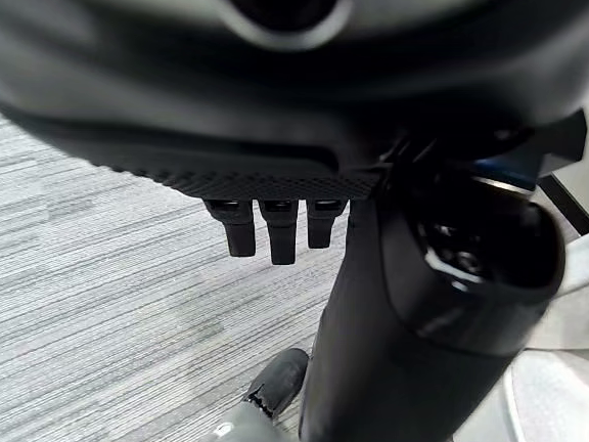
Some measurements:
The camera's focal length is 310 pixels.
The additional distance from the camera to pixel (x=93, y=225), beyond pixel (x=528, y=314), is 57 centimeters.
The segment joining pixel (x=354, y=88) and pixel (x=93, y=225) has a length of 69 centimeters.
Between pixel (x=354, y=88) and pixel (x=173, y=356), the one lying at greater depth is pixel (x=173, y=356).
